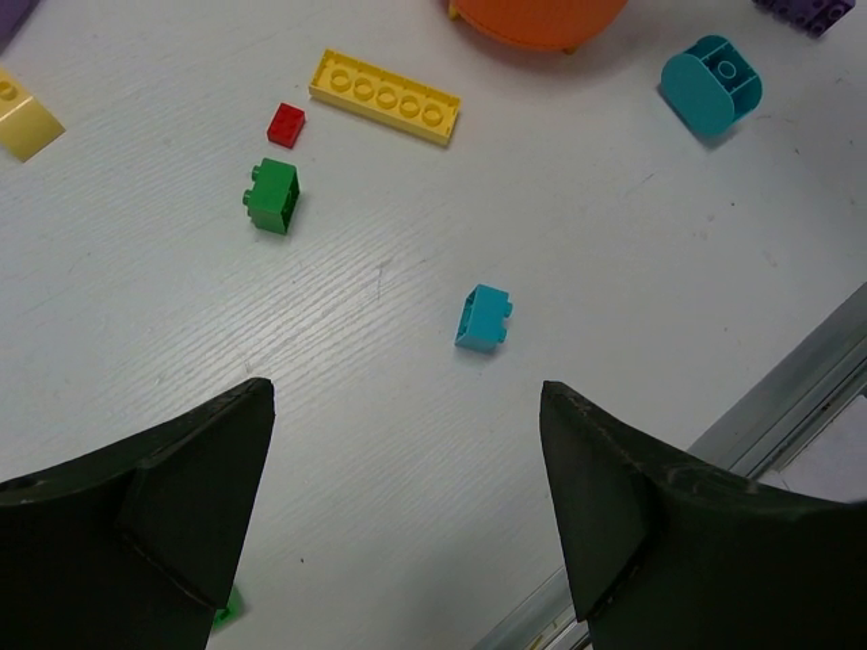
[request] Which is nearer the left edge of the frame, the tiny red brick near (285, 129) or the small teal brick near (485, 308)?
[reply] the tiny red brick
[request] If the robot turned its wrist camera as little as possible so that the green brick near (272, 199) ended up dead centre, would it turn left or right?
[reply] left
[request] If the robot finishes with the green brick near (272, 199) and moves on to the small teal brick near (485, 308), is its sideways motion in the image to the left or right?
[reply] right
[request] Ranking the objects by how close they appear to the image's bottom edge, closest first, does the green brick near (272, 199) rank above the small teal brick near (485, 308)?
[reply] no
